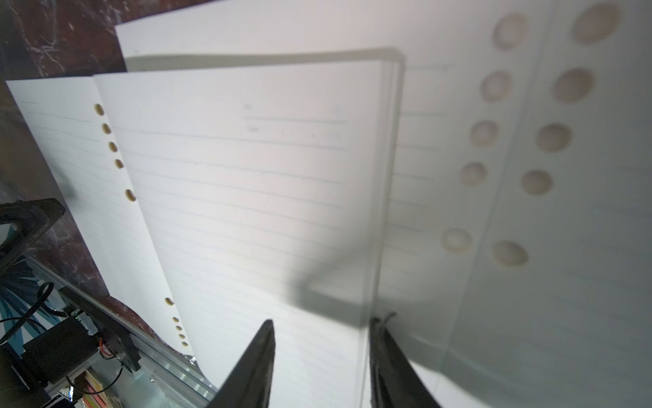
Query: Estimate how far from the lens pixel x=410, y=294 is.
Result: approx. 8.0 centimeters
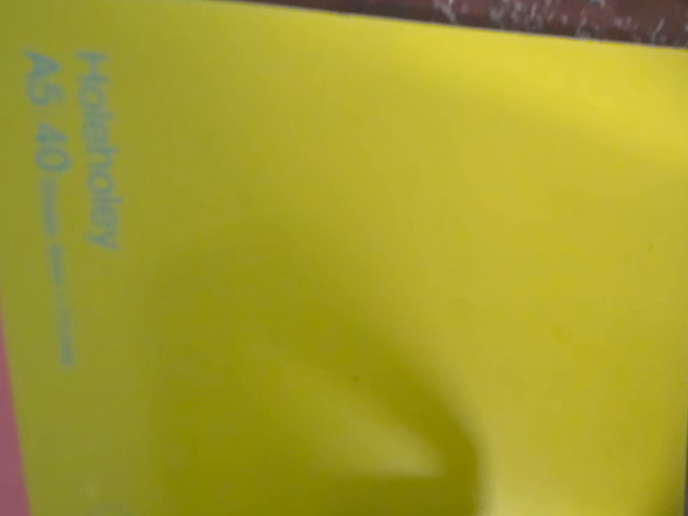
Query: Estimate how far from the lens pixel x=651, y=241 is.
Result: approx. 10.6 centimeters
